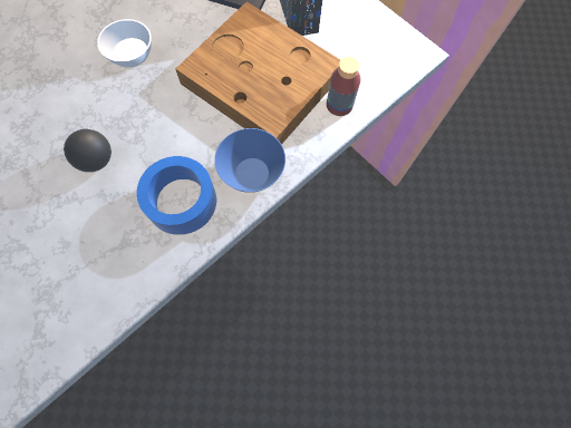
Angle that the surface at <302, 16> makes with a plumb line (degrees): 0
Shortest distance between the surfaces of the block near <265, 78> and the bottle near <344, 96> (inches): 0.3
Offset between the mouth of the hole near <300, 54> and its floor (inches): 0.3
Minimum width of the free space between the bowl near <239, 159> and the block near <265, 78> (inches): 0.3
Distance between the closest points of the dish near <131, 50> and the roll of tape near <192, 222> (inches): 8.1
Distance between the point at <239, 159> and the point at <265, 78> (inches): 5.6
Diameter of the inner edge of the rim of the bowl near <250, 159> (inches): 4.0
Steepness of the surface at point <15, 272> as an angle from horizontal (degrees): 0
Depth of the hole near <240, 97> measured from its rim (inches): 0.8
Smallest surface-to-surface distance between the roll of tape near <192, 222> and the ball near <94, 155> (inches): 2.8
